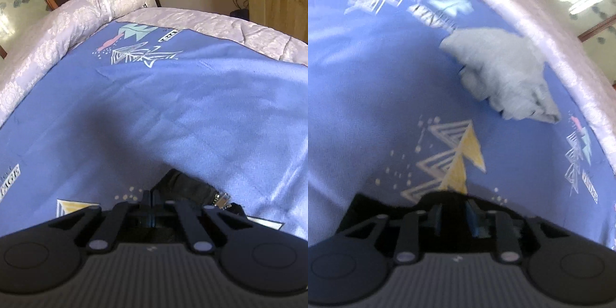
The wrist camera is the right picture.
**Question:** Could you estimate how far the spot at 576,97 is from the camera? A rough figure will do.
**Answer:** roughly 21 inches

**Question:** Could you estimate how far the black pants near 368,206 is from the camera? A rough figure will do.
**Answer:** roughly 5 inches

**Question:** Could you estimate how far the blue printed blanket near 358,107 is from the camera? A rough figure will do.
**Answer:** roughly 6 inches

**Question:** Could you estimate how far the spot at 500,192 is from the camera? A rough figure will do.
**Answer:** roughly 9 inches

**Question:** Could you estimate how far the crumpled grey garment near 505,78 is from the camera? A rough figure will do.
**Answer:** roughly 7 inches

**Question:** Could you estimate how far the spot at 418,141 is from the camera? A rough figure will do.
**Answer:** roughly 7 inches

